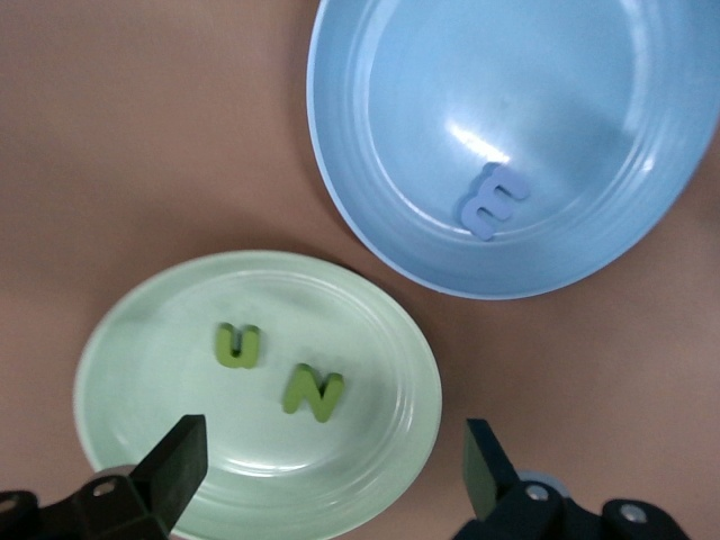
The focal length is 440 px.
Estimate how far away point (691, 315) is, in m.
0.268
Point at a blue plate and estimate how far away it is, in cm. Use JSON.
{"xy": [503, 143], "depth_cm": 21.4}
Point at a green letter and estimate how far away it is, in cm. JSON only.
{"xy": [304, 387], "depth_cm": 24.4}
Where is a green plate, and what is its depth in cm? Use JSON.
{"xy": [296, 477], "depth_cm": 27.4}
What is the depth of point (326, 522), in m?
0.275
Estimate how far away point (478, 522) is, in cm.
8.8
